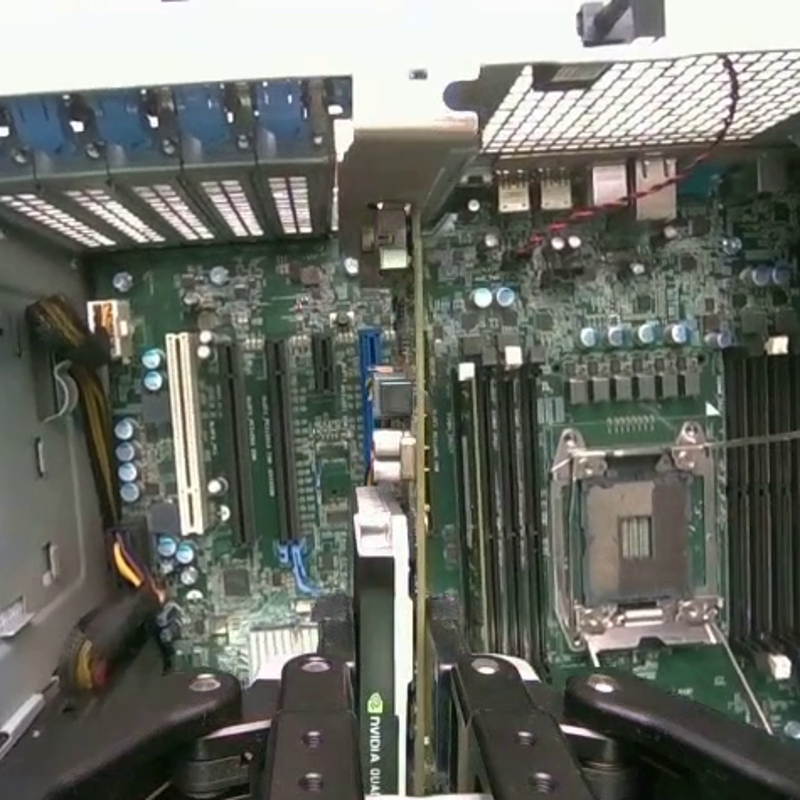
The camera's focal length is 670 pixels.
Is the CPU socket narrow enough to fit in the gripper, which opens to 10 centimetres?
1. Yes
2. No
1. Yes

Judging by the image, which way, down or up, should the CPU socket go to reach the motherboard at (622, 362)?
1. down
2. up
2. up

